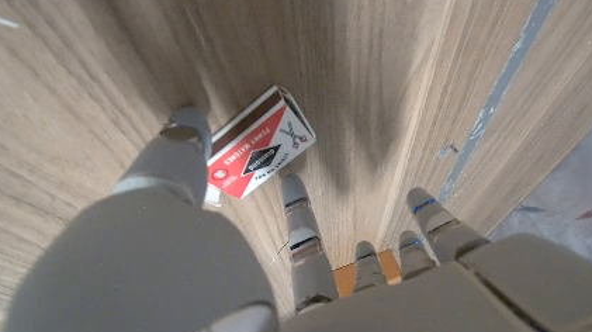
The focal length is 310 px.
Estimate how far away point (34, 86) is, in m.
0.102
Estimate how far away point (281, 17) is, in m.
0.121
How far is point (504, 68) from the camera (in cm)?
21.6
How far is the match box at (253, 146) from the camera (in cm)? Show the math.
True span ≈ 3.5 cm
Edge pixels: (232, 119), (274, 173)
Span in pixels = √((274 − 232)² + (173 − 119)²) = 68 px
Depth = focal length × true span / span in pixels = 310 × 3.5 / 68 = 16.0 cm
